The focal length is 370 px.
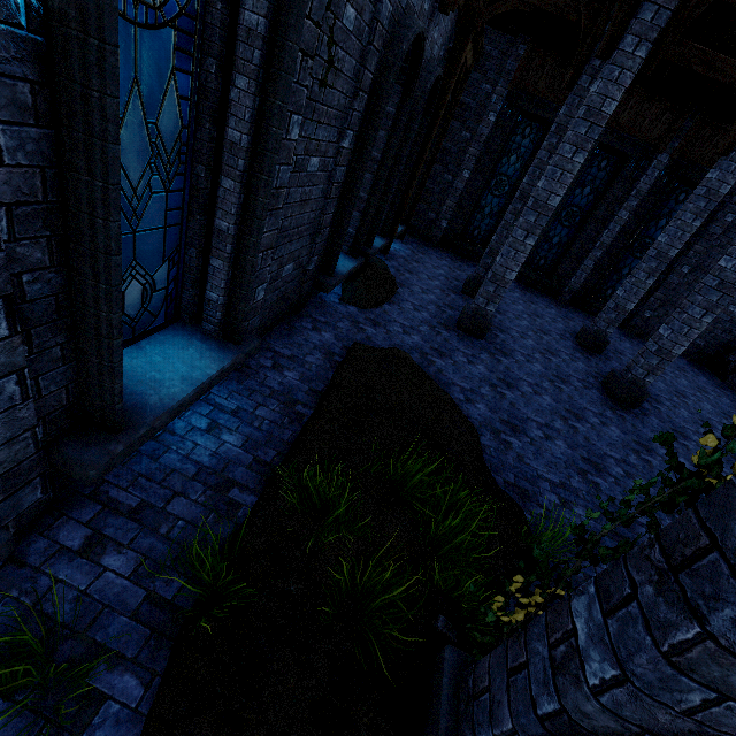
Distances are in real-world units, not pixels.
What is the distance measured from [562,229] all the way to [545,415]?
10978 millimetres

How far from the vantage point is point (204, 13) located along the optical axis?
2.80 metres

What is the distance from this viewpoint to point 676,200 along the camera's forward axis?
13398 mm

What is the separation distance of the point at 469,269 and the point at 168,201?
12970mm

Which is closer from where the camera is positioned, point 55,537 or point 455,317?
point 55,537

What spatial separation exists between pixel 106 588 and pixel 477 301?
26.6 ft

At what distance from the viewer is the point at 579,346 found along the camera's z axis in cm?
1139

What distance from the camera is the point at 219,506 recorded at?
3.40 metres

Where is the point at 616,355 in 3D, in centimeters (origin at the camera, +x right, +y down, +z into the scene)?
(815, -40, 1204)

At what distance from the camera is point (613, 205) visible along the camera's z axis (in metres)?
13.8

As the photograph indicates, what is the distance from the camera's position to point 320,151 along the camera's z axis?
484 centimetres

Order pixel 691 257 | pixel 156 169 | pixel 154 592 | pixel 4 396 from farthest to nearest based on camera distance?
pixel 691 257, pixel 156 169, pixel 154 592, pixel 4 396

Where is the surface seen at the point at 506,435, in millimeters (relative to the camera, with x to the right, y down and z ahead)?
(2268, 1101, 6023)

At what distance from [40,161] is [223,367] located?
2.44 metres

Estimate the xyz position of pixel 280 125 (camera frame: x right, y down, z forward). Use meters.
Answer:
(-0.76, -2.10, 3.19)

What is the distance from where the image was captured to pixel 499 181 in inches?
572

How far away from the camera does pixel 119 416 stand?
2.86m

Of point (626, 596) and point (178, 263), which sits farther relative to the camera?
point (178, 263)

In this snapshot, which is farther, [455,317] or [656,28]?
[455,317]

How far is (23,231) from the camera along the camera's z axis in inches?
74.9

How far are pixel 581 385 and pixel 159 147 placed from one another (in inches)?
366

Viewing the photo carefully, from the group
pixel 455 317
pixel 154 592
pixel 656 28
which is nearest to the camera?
pixel 154 592

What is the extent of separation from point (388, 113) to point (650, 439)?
853 cm
